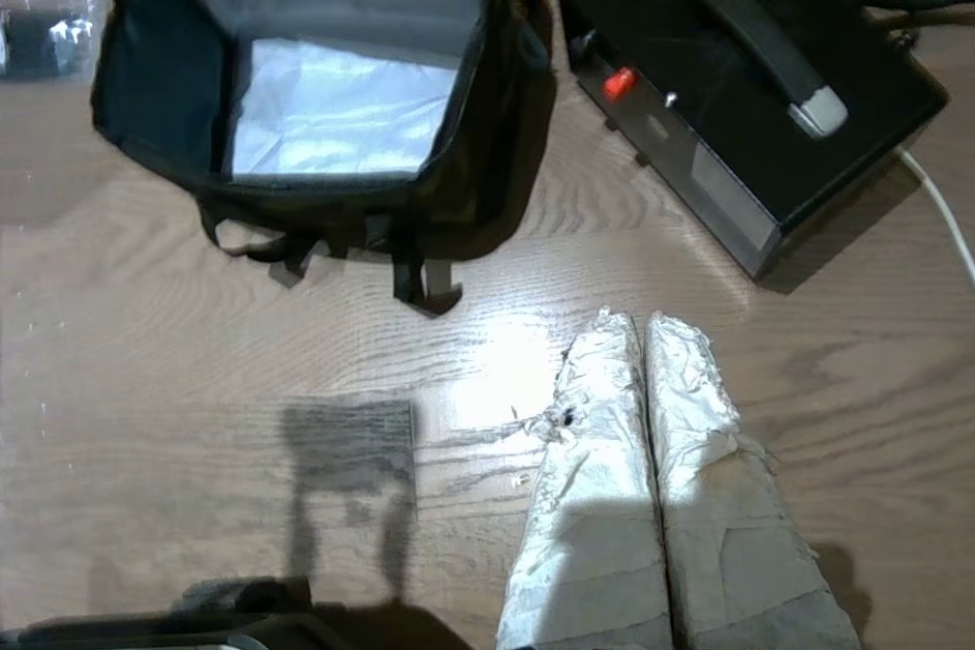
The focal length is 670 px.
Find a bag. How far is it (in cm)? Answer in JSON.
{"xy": [277, 101], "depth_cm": 68.3}
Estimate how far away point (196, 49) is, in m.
0.624
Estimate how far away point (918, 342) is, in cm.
60.8
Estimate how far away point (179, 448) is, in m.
0.649
